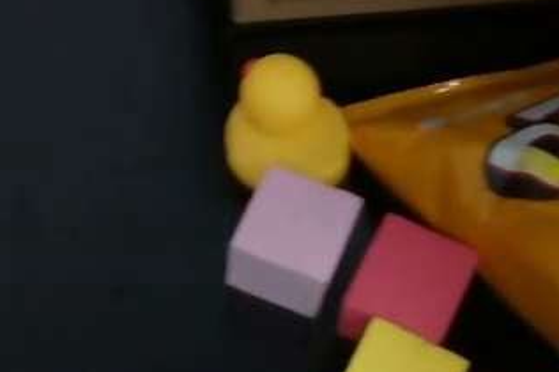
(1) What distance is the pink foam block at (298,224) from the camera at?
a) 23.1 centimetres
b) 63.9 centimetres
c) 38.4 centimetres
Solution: c) 38.4 centimetres
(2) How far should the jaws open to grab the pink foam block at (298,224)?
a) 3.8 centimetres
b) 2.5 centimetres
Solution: a) 3.8 centimetres
